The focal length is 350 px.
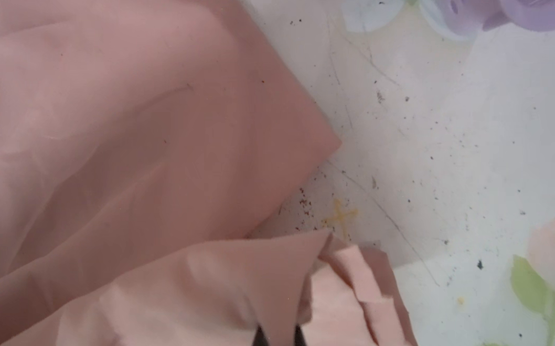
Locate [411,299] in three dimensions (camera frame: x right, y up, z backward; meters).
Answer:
(0.093, -0.082, -0.254)

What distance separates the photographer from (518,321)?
0.25m

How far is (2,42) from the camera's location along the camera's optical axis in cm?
26.0

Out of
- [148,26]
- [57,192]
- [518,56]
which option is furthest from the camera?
[57,192]

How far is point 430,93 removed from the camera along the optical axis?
227mm

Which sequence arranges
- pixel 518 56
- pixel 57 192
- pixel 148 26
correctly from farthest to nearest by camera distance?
pixel 57 192, pixel 148 26, pixel 518 56

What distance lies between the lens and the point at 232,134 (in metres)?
0.25

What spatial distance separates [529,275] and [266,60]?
0.725 ft

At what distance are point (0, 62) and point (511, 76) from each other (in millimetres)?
362

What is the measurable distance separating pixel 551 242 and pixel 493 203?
0.04 metres

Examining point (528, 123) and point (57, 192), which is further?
point (57, 192)

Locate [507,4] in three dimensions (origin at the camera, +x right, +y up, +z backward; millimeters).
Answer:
(95, 65, -139)

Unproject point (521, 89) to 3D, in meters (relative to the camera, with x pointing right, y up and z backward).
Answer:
(0.155, 0.050, -0.220)

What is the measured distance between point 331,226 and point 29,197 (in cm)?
23.3

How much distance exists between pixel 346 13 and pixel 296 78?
0.170 feet

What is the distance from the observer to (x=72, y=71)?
0.841ft

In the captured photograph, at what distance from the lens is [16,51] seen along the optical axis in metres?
0.26

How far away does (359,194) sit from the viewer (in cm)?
24.5

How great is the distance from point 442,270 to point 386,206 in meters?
0.06

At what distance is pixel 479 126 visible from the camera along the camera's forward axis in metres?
0.23

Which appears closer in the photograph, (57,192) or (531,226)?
(531,226)

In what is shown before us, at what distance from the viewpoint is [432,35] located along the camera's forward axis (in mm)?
221

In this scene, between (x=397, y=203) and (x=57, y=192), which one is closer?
(x=397, y=203)
